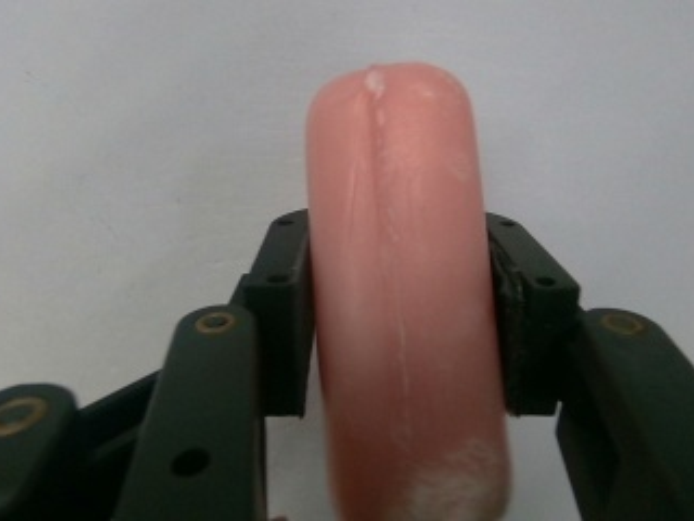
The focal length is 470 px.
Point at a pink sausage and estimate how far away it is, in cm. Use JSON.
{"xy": [417, 450], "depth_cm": 7.4}
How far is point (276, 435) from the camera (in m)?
0.120
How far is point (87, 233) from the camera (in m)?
0.126
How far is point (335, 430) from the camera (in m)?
0.081
